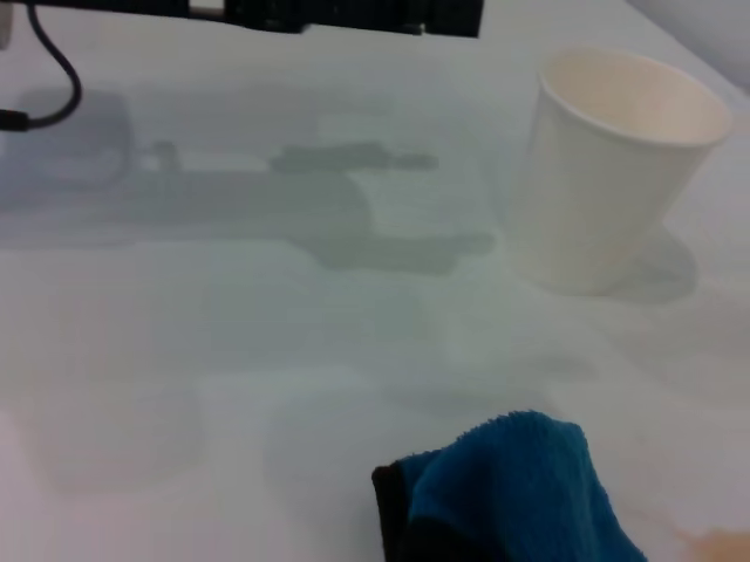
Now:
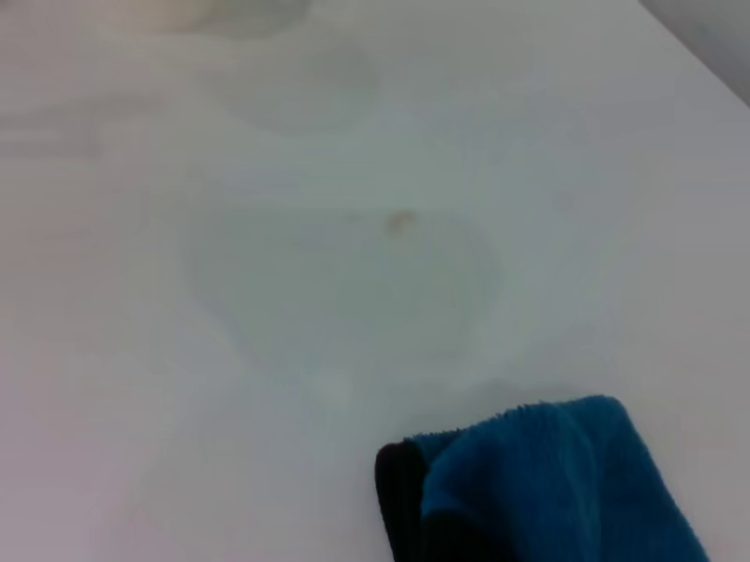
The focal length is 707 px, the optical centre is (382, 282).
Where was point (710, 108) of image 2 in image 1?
out of view
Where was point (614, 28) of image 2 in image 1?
out of view
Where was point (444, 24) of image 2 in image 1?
out of view
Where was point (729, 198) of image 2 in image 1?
out of view
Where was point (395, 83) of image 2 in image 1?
out of view
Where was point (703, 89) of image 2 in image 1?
out of view
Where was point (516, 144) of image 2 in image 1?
out of view
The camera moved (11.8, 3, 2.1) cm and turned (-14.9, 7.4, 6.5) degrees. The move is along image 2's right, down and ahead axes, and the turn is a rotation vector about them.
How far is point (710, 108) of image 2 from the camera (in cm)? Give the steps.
In image 1: out of view, so can't triangulate
Estimated depth ≈ 31.2 cm
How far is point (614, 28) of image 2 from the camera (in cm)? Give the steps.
In image 1: out of view, so can't triangulate
Estimated depth ≈ 32.9 cm
